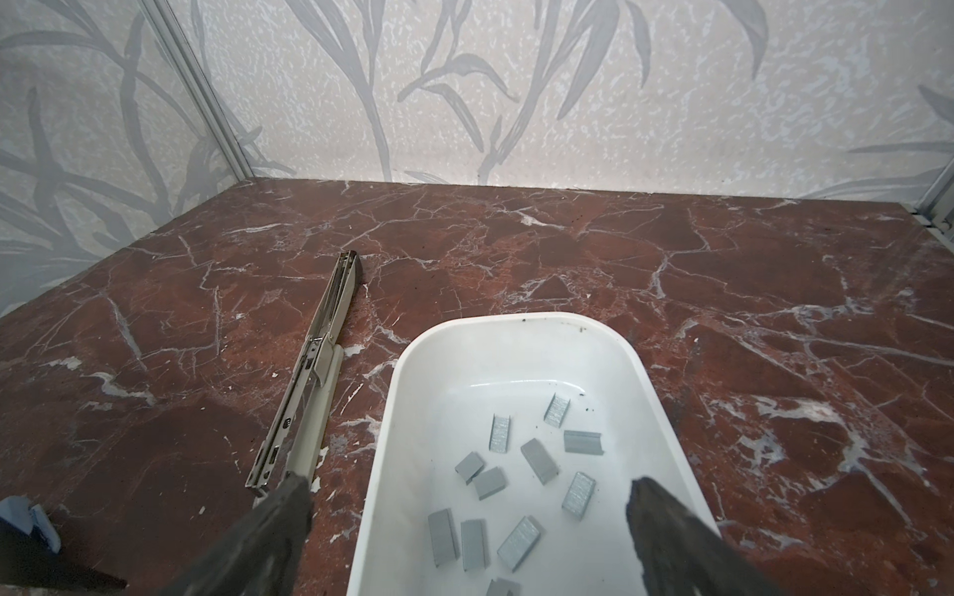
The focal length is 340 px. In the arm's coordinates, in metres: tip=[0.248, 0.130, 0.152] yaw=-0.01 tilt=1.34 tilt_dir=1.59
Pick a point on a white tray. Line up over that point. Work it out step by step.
White tray: at (482, 367)
Going straight down, the gripper lands: below the picture
Offset right in the picture ~ 0.001 m
Offset up in the picture ~ 0.140 m
Picture right, in the arm's axes = (cos(yaw), sin(yaw)) = (cos(-0.01), sin(-0.01)) = (1.000, -0.010)
Picture up, in the arm's axes = (-sin(yaw), cos(yaw)) = (0.010, 1.000)
Move = offset right * picture right + offset up * picture up = 0.001 * (1.000, -0.010) + 0.140 * (0.010, 1.000) = (0.002, 0.140) m
New position = tip + move = (0.248, 0.130) + (0.002, 0.140) = (0.250, 0.270) m
Length of the move = sqrt(0.002**2 + 0.140**2) = 0.140 m
Lined up before the move (within 0.02 m)? 0.140 >= 0.02, so no
